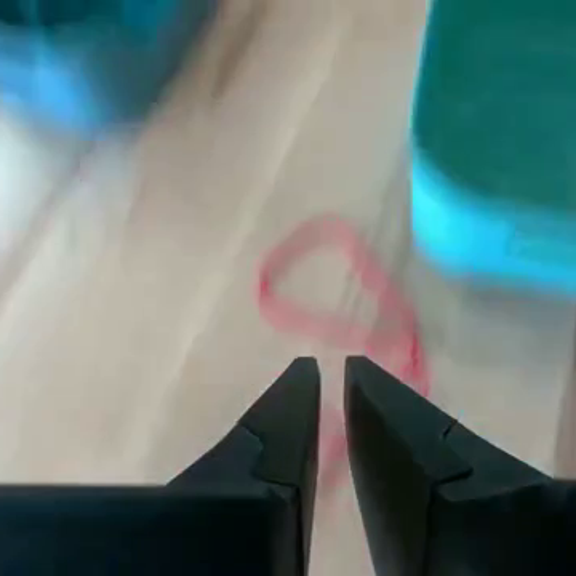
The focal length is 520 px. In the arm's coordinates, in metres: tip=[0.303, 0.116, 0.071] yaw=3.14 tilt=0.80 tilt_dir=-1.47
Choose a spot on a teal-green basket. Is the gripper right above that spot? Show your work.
Teal-green basket: at (557, 146)
Where the gripper would land: (342, 445)
Offset right in the image ≈ 0.099 m
Offset up in the image ≈ 0.122 m
Image right, in the arm's axes = (cos(yaw), sin(yaw)) = (cos(3.14), sin(3.14)) = (-1.000, 0.002)
Image up, in the arm's axes = (-sin(yaw), cos(yaw)) = (-0.002, -1.000)
Move = offset right × image right + offset up × image up = 0.099 × (-1.000, 0.002) + 0.122 × (-0.002, -1.000) = (-0.099, -0.122) m
Target = tip + move = (0.303, 0.116) + (-0.099, -0.122) = (0.204, -0.006) m
Distance to move = √((-0.099)² + (-0.122)²) = 0.157 m
Lined up (within 0.02 m)? 0.157 ≥ 0.02, so no
